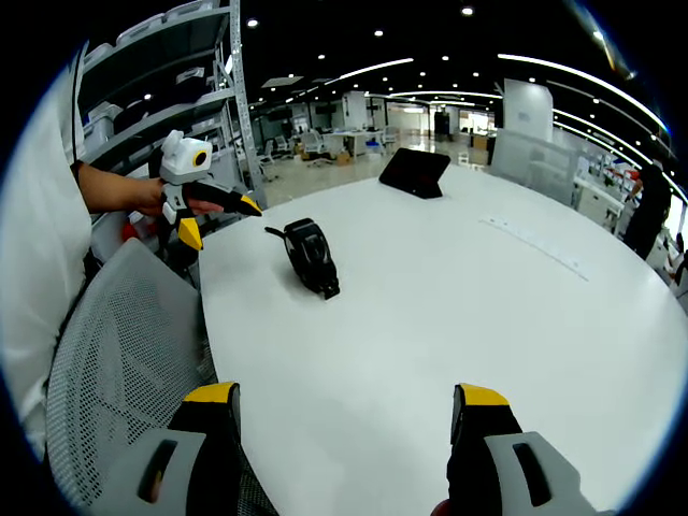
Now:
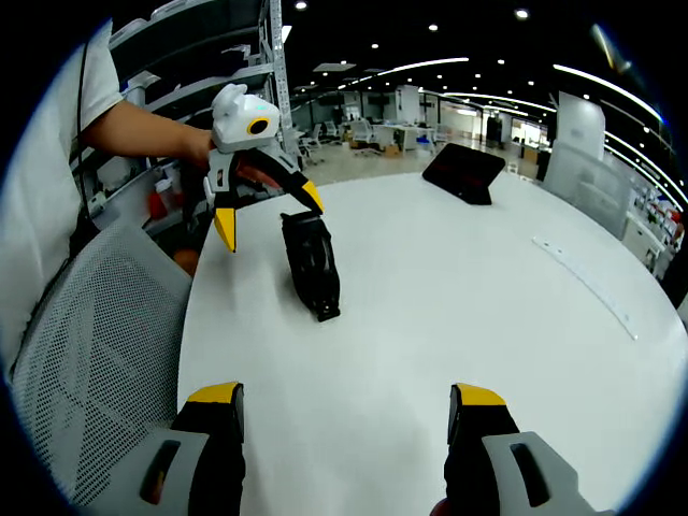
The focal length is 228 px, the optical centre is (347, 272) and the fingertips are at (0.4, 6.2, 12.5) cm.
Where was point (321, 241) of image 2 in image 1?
[321, 239]
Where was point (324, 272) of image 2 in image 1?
[323, 262]
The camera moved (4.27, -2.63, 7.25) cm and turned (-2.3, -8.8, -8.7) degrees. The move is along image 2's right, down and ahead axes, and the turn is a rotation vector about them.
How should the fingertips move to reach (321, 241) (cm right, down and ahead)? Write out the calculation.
In image 1: (321, 239)
Lens distortion: small
Without the rotation = (321, 239) rotated by (2.3, 8.8, 8.7) degrees = (362, 229)
Shift in x = 362 - 321 = 41 px
Pixels from centre = 362 - 347 = 15 px
Depth = (focal length × move right - pixels from centre × move ahead) / shift = (228 × 4.27 - 15 × 7.25) / 41 = (973.56 - 108.75) / 41 = 864.81 / 41 = 21.1 cm
Right of the camera = (x - centre x) × depth / focal length = (321 - 347) × 21.1 / 228 = -2.4 cm
Down from the camera = (y - centre y) × depth / focal length = (241 - 272) × 21.1 / 228 = -2.9 cm
Offset = (right, down, depth) - fingertips = (-2.4, -2.9, 21.1) - (0.4, 6.2, 12.5) = (-2.8, -9.1, 8.6) cm
Between the fingers? no
